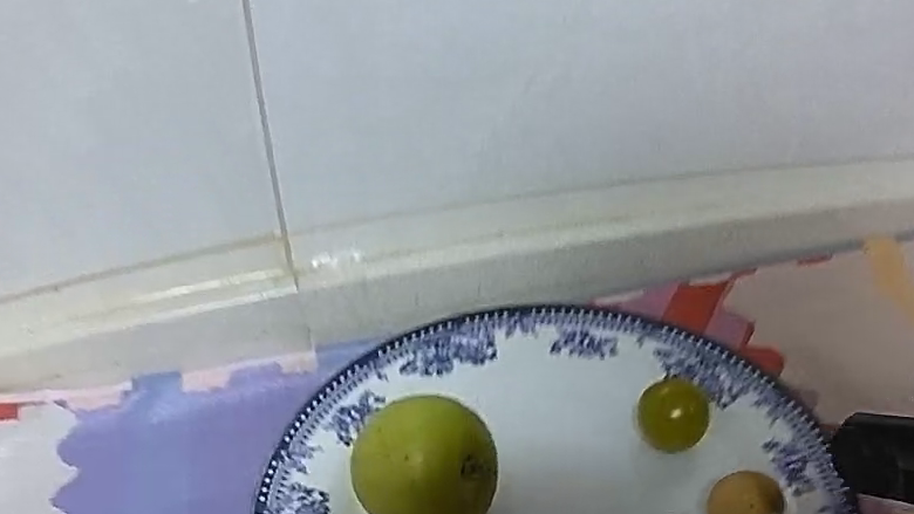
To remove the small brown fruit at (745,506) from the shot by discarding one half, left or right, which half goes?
right
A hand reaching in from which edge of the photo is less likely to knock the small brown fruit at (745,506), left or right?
left
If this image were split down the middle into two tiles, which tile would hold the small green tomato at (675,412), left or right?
right
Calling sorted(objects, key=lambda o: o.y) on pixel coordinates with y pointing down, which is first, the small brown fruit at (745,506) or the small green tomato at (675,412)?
the small green tomato
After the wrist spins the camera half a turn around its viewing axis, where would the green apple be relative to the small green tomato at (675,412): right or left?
right
